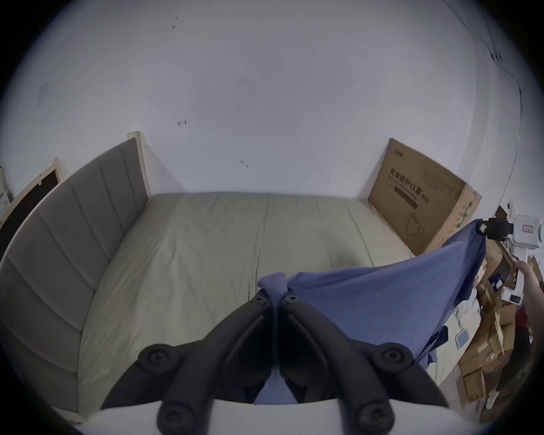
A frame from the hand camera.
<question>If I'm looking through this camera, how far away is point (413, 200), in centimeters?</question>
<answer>74.3cm</answer>
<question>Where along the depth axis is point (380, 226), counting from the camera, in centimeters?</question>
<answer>87.4cm</answer>
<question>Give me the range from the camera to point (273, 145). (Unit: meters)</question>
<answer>0.831m</answer>
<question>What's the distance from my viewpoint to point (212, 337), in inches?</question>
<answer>2.2in</answer>
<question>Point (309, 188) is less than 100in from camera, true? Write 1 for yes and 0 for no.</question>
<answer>1</answer>
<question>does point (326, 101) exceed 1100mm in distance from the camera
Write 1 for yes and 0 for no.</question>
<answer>0</answer>
